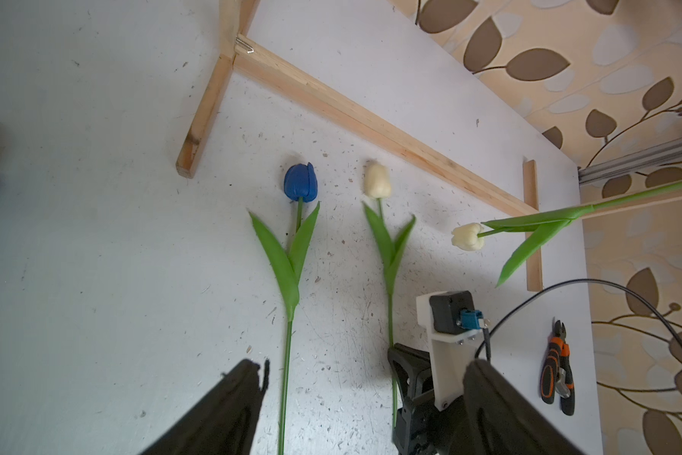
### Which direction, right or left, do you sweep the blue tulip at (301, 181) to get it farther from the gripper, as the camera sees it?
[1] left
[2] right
1

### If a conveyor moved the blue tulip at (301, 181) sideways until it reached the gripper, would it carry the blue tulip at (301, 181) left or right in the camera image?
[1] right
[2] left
1

